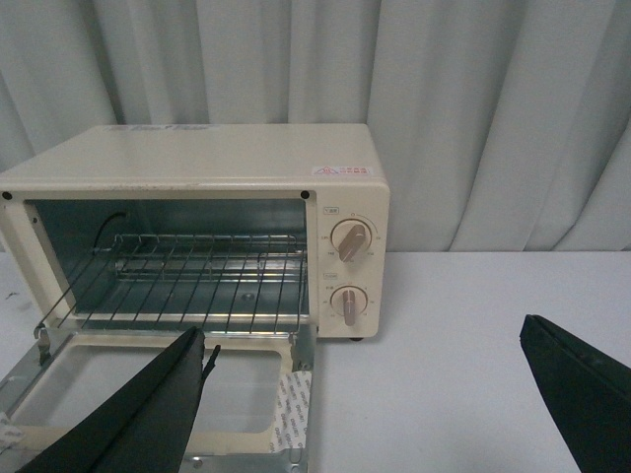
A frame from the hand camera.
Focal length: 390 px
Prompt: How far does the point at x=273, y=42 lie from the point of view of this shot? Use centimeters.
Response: 45.1

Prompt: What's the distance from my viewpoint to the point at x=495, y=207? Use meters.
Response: 0.551

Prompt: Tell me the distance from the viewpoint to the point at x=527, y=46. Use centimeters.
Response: 42.4

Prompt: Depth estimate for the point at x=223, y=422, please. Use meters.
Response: 0.363

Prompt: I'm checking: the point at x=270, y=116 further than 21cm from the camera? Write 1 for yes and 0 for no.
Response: 1

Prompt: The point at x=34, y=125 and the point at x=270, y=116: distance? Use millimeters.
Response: 302

